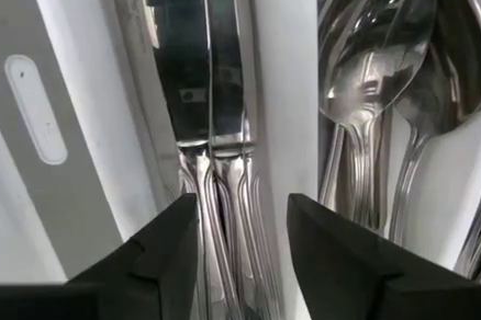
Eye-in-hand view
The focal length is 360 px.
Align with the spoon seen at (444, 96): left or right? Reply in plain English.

Aligning the TCP with the spoon seen at (444, 96) requires a shift to the right.

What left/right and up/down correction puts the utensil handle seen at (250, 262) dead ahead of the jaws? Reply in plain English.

The in-plane displacement between the gripper axis and the utensil handle seen at (250, 262) amounts to 0.7 centimetres right and 3.9 centimetres down.

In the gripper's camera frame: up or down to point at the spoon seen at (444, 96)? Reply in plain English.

To aim directly at the spoon seen at (444, 96), the end effector must shift, in its own camera frame, up.

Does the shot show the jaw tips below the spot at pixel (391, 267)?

No.

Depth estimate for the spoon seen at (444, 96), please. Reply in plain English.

The camera sees the spoon seen at (444, 96) at a depth of 10.8 centimetres.

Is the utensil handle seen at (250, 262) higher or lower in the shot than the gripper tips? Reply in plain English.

The utensil handle seen at (250, 262) is lower in the shot.

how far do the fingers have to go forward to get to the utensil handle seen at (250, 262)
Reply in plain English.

Measured along the approach axis, the fingertips are short of the utensil handle seen at (250, 262) by 3.0 centimetres.

